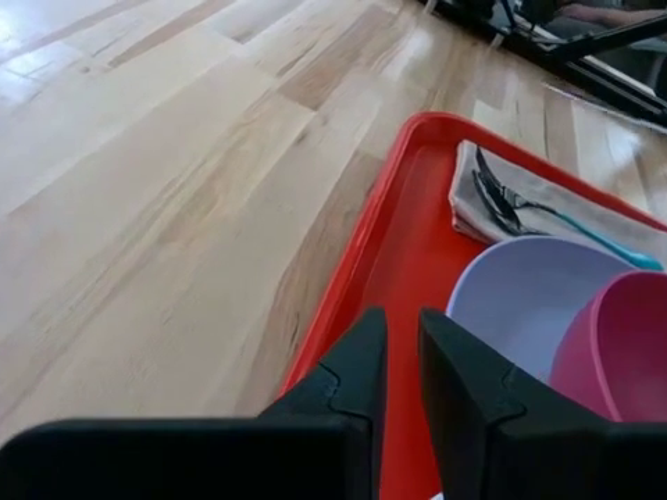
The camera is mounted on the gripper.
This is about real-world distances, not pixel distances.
dist pixel [382, 242] to pixel [364, 250]?
Around 3.2 cm.
Say which is nearer to the lens: pixel [335, 363] or pixel [577, 161].
Pixel [335, 363].
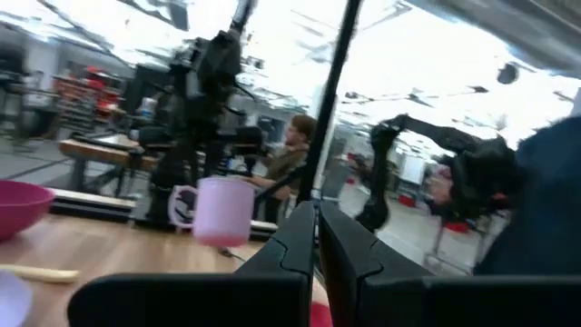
dist pixel [82, 14] to pixel [380, 37]?
Around 431.8 cm.
Say which is nearer to the lens: pixel [380, 37] or pixel [30, 185].
Pixel [30, 185].
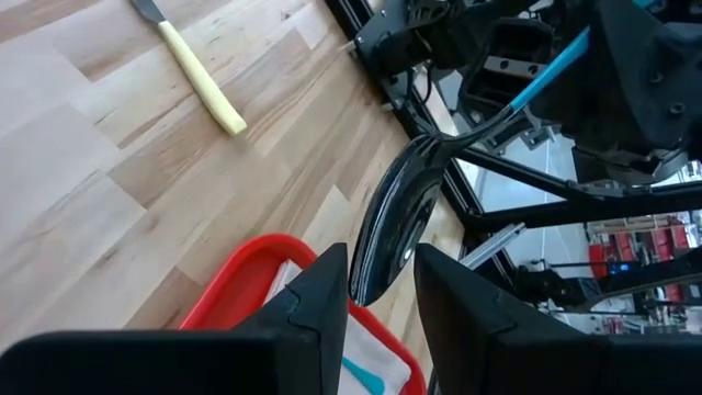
dist pixel [114, 83] to pixel [32, 74]?
Around 4.8 cm.
Say which is nearer to the lens: pixel [114, 83] or pixel [32, 74].
Pixel [32, 74].
